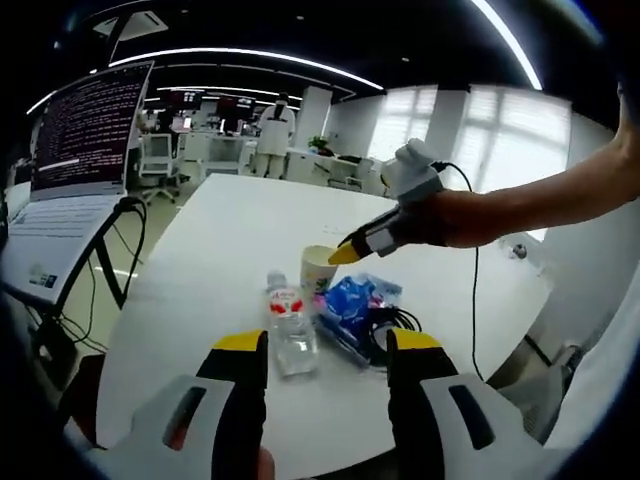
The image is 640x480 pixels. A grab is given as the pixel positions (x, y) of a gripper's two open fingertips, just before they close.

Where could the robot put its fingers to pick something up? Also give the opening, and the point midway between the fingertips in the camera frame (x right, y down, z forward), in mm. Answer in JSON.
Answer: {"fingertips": [[268, 335], [311, 319]], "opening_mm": 72, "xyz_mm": [-50, 123, 274]}

